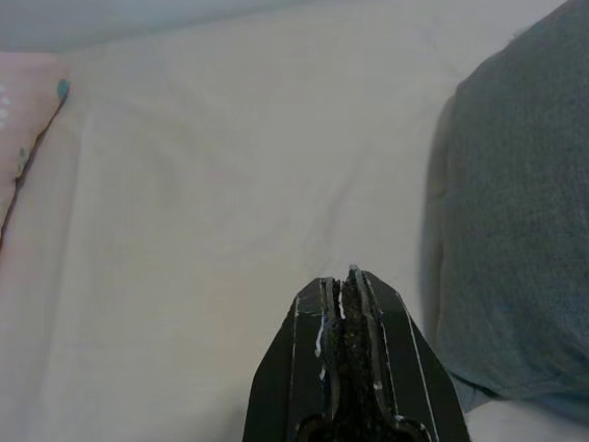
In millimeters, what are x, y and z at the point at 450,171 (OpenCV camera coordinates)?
(151, -48, 416)

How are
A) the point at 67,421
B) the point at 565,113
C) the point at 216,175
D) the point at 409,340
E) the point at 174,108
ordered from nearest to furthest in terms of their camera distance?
the point at 409,340 → the point at 565,113 → the point at 67,421 → the point at 216,175 → the point at 174,108

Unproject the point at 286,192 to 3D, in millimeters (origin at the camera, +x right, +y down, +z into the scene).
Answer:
(-9, -31, 490)

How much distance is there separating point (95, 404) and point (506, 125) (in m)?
0.429

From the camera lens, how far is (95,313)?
433 millimetres

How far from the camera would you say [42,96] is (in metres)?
0.634

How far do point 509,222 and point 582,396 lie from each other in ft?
0.469

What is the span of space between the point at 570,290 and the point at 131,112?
0.598 m

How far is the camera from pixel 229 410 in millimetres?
357

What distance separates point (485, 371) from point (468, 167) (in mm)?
169

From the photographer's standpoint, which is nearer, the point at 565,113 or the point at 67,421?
the point at 565,113

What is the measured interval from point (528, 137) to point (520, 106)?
0.038 meters

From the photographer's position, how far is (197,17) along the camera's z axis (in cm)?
81.0

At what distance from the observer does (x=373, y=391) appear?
7.1 cm

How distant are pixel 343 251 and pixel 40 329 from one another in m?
0.323

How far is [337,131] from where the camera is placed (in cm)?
53.9

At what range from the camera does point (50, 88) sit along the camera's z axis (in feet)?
2.151

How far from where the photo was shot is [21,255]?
1.644 ft

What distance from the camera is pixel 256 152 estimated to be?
53.8 centimetres

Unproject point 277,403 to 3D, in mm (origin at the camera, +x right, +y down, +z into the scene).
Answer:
(-3, 30, 69)

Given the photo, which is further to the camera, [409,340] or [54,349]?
[54,349]

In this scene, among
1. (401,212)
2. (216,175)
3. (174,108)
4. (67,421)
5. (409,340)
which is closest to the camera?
(409,340)

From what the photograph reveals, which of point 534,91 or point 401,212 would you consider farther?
point 401,212
